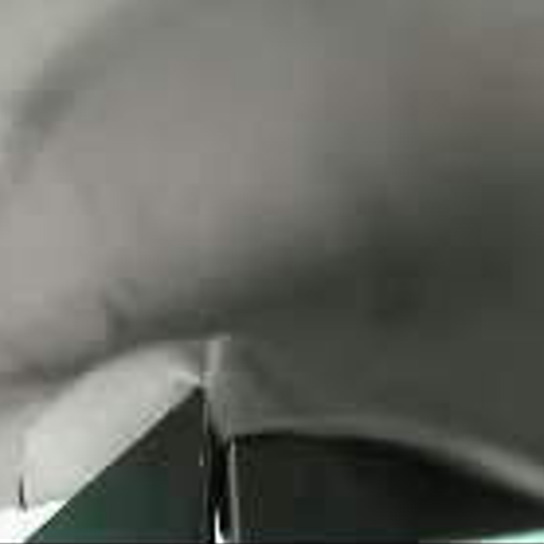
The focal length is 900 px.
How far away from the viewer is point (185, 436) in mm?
139

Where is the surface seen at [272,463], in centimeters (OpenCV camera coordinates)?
(0.0, 2.7, 12.9)

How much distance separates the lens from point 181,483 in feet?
0.402

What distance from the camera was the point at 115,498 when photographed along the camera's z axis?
0.116 metres

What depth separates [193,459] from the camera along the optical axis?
131mm

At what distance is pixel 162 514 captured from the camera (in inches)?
4.44

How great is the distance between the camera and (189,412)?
0.493 ft

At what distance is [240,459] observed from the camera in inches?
5.25

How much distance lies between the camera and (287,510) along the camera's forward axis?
4.49 inches

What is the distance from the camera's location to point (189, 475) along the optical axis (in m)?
0.127
